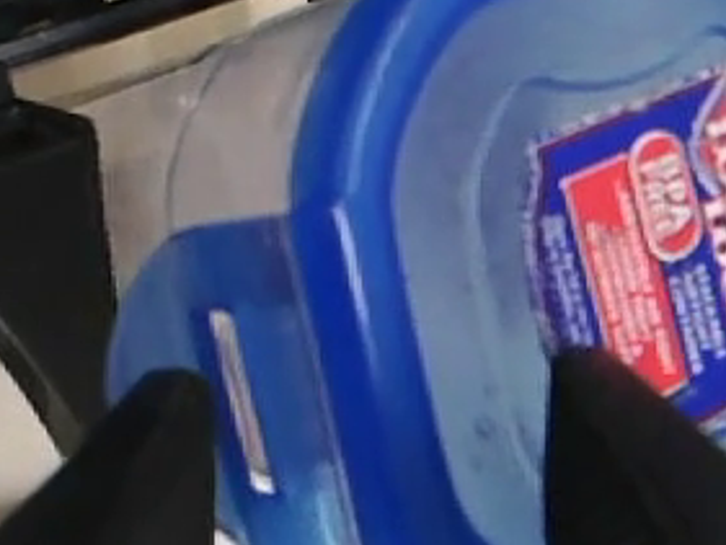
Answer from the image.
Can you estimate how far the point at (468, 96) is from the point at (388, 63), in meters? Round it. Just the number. 0.01
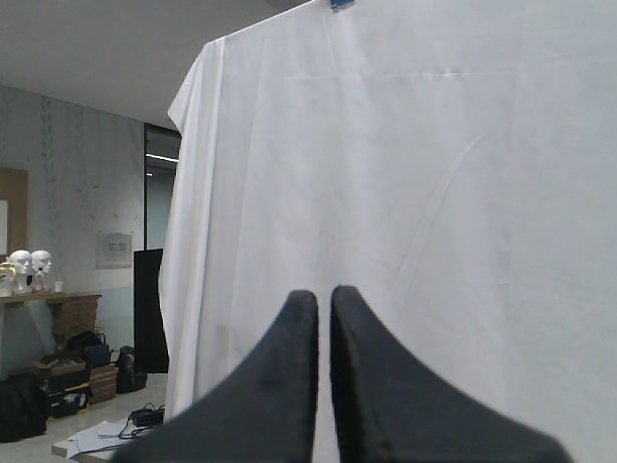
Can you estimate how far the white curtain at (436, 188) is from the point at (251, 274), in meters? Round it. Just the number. 0.43
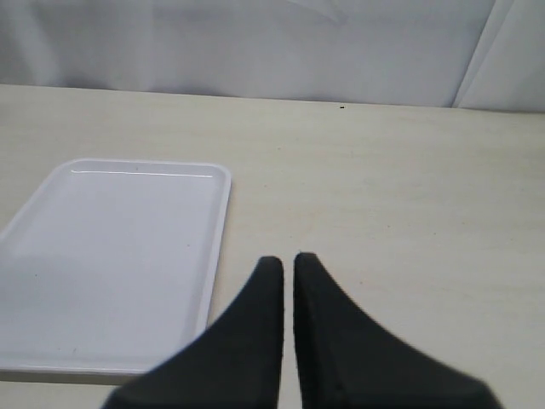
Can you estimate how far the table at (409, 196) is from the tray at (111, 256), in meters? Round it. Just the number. 0.31
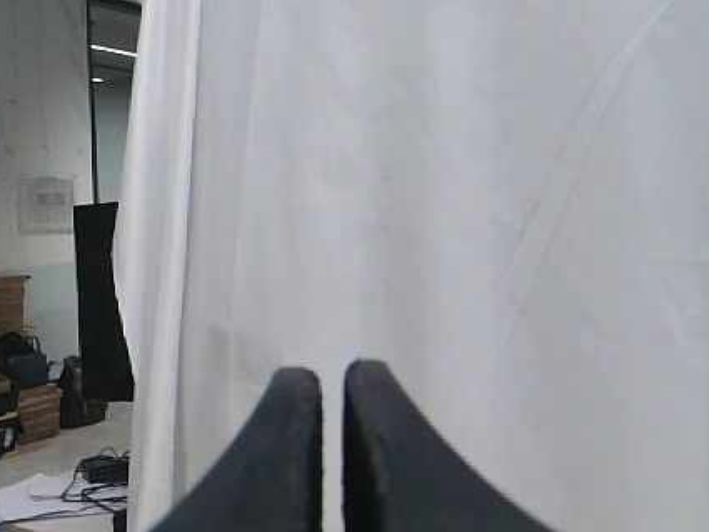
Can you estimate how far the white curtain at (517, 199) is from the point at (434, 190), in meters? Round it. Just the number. 0.09
